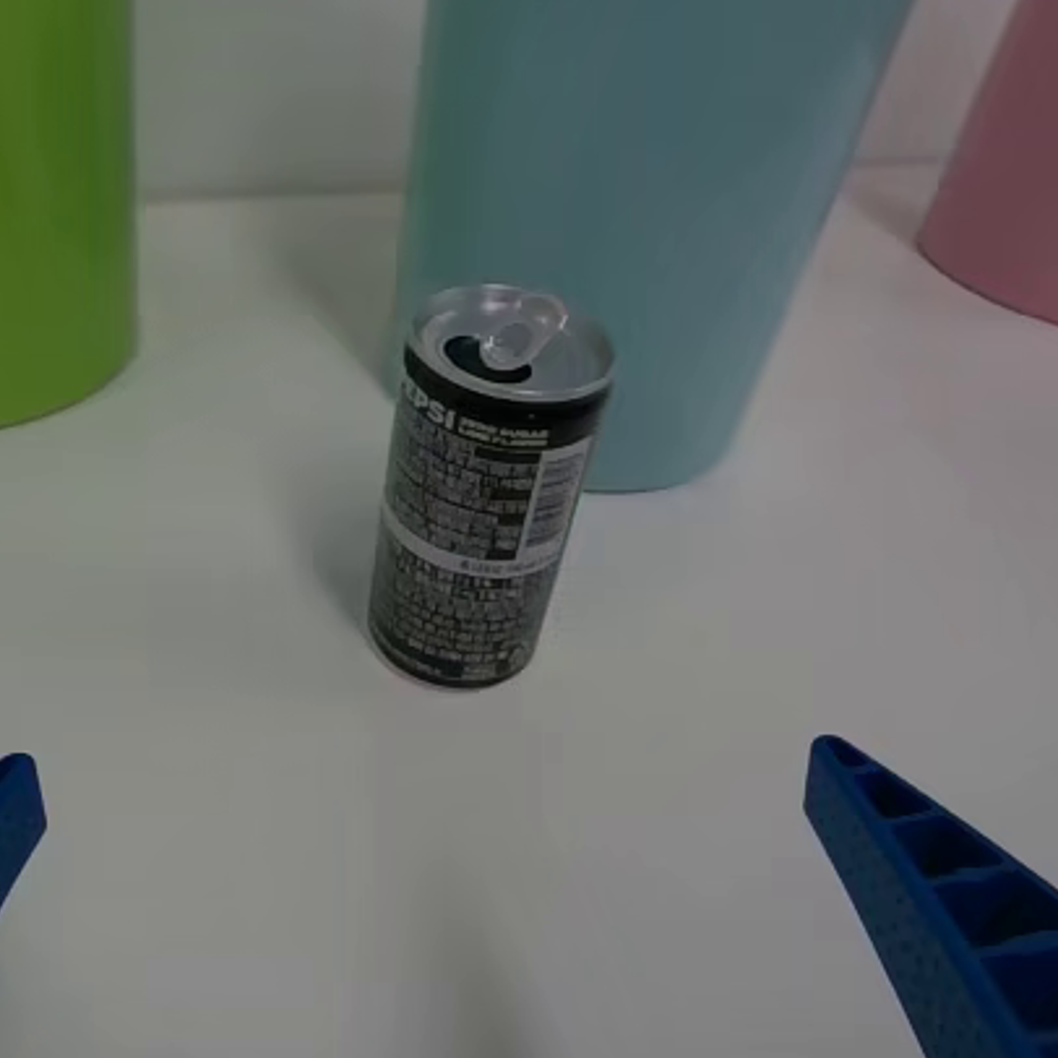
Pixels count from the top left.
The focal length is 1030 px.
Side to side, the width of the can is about 5.0 cm.
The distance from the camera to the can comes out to 24.8 cm.
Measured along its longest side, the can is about 11.2 cm.
